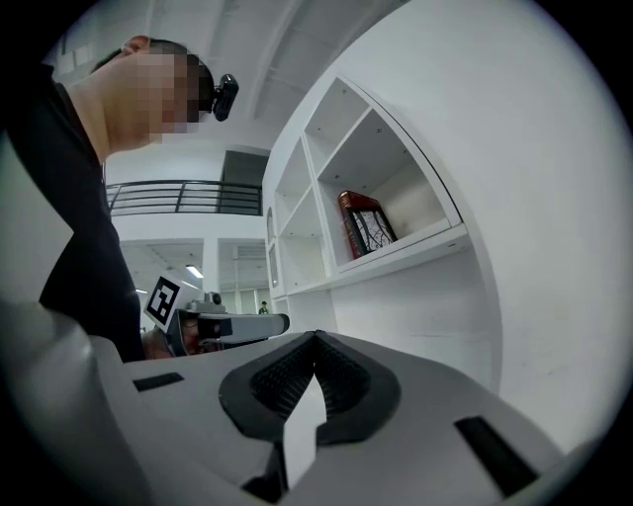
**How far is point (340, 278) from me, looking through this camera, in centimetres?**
36.0 centimetres

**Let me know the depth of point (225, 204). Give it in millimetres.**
2535 millimetres

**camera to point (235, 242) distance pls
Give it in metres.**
2.381 metres

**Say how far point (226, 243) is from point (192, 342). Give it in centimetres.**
262.8 centimetres

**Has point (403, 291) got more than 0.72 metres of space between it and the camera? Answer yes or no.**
no

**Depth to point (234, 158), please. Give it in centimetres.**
297.9 centimetres

